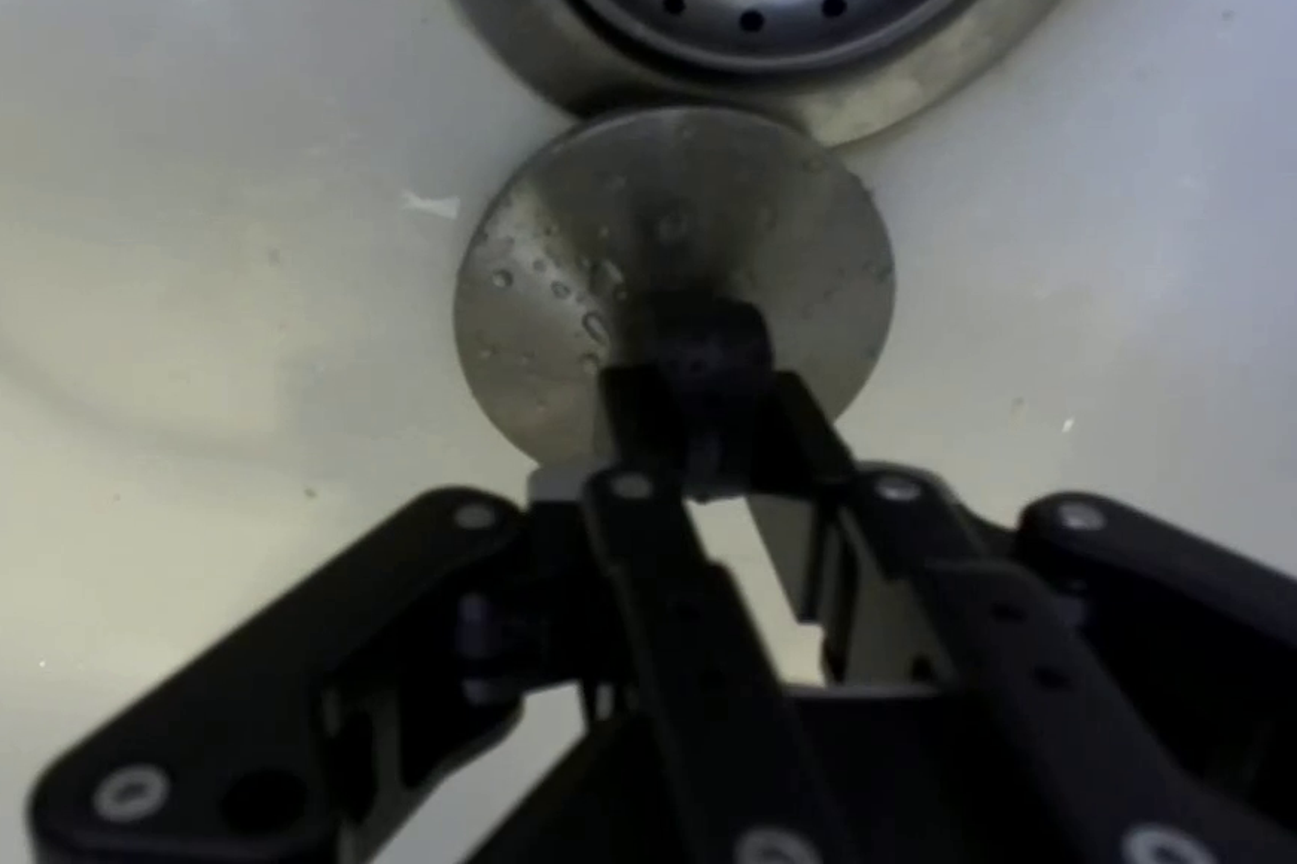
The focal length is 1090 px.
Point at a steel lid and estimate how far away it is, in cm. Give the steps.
Pixel: (654, 201)
Opposite edges: (454, 317), (888, 235)
Span in the image = √((888 − 454)² + (317 − 235)²) = 442 px
Actual span ≈ 7.5 cm
Distance = focal length × actual span / span in the image = 1090 × 7.5 / 442 = 18.5 cm
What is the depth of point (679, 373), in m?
0.162
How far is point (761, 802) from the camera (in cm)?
7.2
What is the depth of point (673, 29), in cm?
17.2
